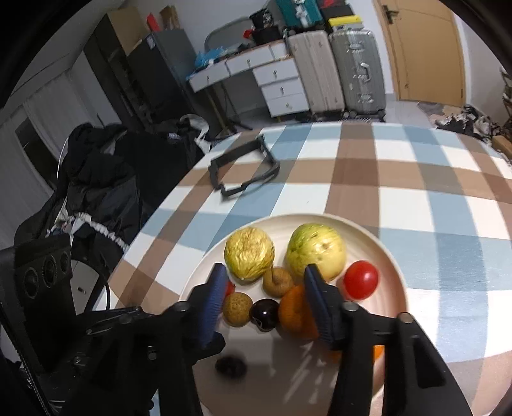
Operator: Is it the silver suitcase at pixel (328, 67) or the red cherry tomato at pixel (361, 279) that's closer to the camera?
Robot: the red cherry tomato
